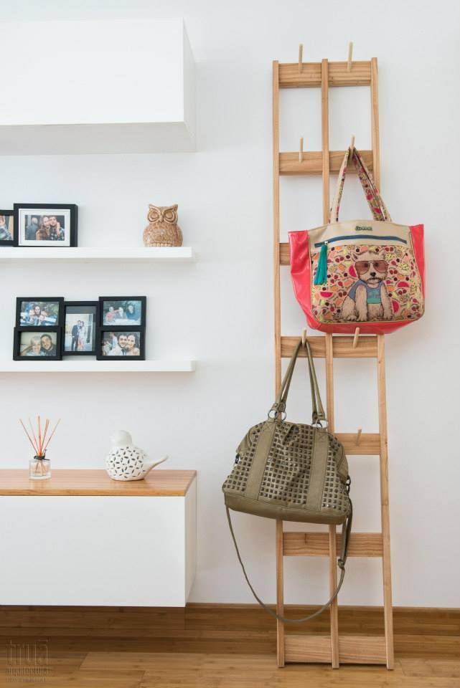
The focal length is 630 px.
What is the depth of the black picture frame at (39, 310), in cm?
233.8
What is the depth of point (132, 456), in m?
2.111
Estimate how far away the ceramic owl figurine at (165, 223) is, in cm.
221.9
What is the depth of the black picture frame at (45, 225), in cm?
231.1
